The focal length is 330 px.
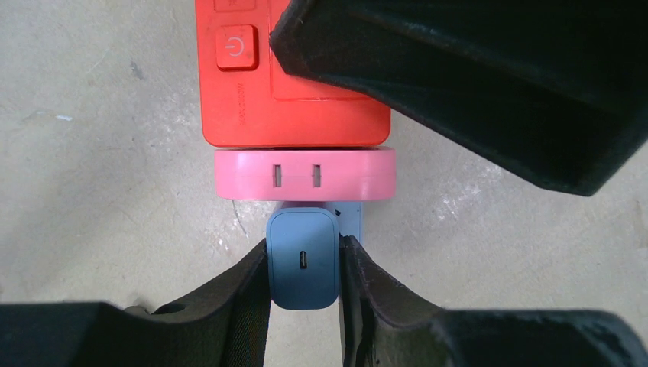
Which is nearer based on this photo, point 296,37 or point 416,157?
point 296,37

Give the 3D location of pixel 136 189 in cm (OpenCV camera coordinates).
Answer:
(-11.6, 0.2, 19.7)

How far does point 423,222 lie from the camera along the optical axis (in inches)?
7.62

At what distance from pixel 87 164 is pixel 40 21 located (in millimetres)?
81

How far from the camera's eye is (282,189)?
104 mm

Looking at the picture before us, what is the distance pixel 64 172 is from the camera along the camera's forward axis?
196 millimetres

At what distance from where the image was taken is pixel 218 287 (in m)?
0.088

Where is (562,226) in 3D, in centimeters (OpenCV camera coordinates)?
(13.7, 2.4, 19.1)

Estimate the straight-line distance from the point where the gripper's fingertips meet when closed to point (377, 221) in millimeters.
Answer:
59

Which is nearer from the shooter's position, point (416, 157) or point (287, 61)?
point (287, 61)

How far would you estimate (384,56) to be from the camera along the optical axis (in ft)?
0.227

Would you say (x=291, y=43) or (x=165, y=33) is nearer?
(x=291, y=43)

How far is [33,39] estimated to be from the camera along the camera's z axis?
0.183 m

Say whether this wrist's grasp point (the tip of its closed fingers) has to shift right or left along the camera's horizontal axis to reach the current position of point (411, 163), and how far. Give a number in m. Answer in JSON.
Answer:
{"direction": "right", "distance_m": 0.055}

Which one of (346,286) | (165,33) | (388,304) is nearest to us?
(388,304)

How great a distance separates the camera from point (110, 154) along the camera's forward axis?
7.61 inches

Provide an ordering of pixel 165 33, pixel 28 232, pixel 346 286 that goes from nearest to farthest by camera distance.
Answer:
pixel 346 286
pixel 165 33
pixel 28 232

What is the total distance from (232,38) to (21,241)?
8.52 inches

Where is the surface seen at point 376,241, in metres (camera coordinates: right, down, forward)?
(0.028, 0.033, 0.197)

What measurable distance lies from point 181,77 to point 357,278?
0.154 meters

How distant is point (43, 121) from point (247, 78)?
173mm

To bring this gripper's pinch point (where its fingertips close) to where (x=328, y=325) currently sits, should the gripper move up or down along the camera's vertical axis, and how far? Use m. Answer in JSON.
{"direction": "down", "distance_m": 0.064}

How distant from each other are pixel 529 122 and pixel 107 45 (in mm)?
213

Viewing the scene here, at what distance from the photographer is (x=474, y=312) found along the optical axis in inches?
1.39

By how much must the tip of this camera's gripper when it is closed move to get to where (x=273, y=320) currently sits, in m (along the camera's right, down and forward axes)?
(-0.027, 0.061, 0.061)

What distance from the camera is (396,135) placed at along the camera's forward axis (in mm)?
185
